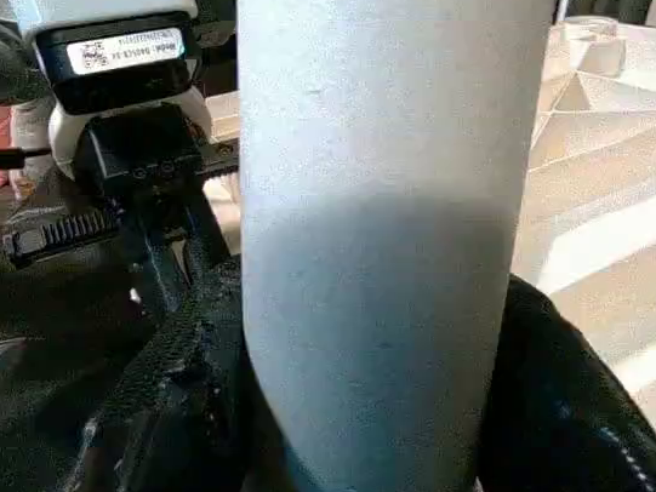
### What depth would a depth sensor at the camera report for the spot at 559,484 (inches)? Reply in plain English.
The estimated depth of the spot at 559,484 from the camera is 2.5 inches.

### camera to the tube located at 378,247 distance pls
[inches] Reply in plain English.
Along the camera's viewing axis, the tube located at 378,247 is 2.3 inches out.

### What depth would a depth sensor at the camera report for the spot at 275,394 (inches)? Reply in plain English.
The spot at 275,394 sits 2.8 inches from the camera.

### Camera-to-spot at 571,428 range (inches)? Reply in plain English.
The spot at 571,428 appears at a camera distance of 2.5 inches.

